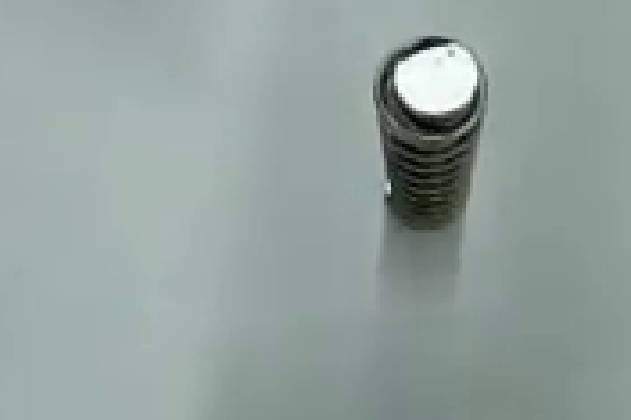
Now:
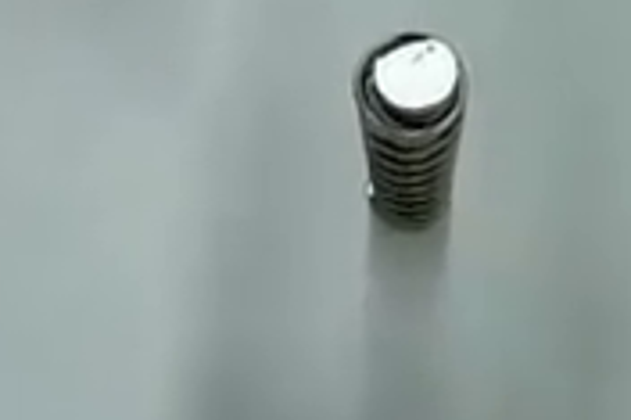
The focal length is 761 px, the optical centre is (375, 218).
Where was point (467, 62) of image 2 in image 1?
[487, 67]
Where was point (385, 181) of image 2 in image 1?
[403, 182]
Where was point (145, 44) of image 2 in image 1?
[163, 40]
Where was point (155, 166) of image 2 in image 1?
[173, 163]
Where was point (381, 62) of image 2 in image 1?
[402, 66]
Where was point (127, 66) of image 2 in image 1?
[145, 62]
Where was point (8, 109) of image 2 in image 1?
[26, 103]
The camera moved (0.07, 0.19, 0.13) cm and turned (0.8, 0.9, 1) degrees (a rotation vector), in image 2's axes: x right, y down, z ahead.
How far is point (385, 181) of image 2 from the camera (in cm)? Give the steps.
Same point in image 1: (403, 182)
Lens distortion: small
Corrected for the turn = (403, 182) rotated by (-0.8, -0.9, -1) degrees = (390, 192)
Disparity in y = 192 - 181 = 11 px
Pixels from centre = 192 - 218 = -26 px
Depth = (focal length × move down - pixels from centre × move ahead) / disparity = (761 × 0.19 - (-26) × 0.13) / 11 = (144.59 - (-3.38)) / 11 = 147.97 / 11 = 13.5 cm
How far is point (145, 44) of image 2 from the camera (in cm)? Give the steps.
Same point in image 1: (163, 40)
Lens distortion: too large to triangulate
Estimated depth ≈ 16.4 cm
